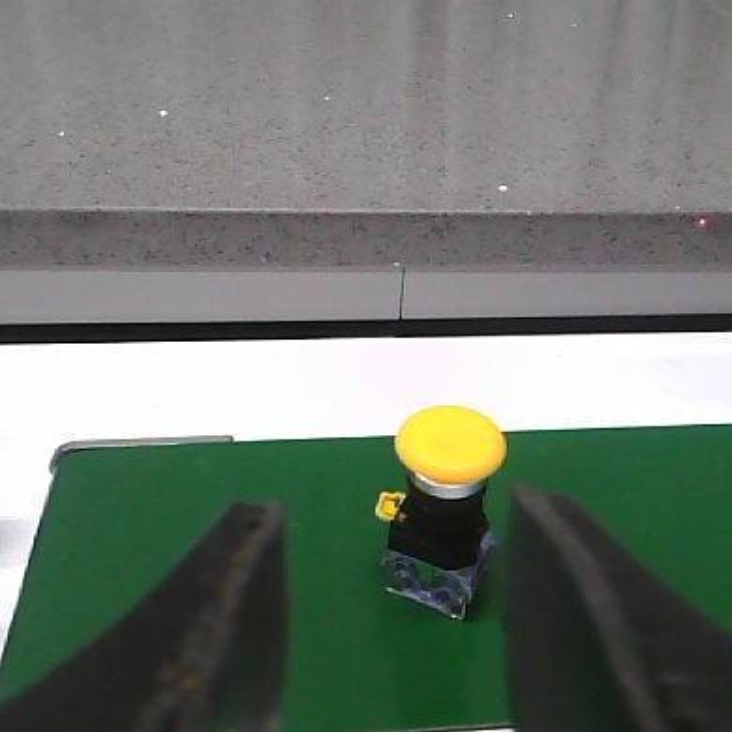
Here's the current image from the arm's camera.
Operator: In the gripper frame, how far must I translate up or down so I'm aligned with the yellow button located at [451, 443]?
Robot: For the arm to point straight at the yellow button located at [451, 443], its up/down shift in gripper coordinates is 7.2 cm down.
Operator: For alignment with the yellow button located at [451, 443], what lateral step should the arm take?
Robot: For the yellow button located at [451, 443]: 2.4 cm right.
